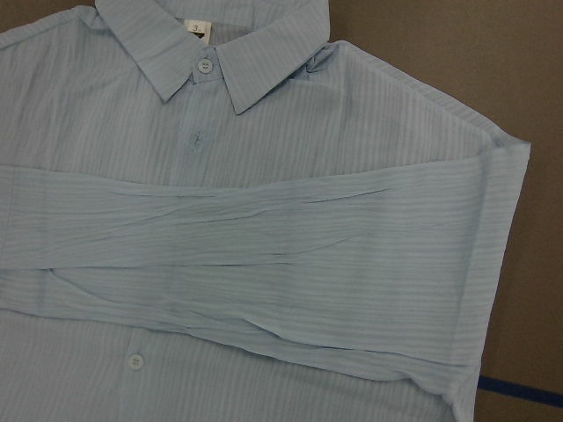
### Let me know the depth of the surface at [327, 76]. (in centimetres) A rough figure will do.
Roughly 35 cm

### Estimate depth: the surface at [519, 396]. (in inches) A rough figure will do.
Roughly 12 in

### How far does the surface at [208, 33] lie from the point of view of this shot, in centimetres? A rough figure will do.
Roughly 36 cm

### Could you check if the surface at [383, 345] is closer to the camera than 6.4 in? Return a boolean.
False

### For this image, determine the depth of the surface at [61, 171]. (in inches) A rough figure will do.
Roughly 14 in

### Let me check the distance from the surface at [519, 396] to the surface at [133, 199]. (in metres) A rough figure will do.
Roughly 0.34 m

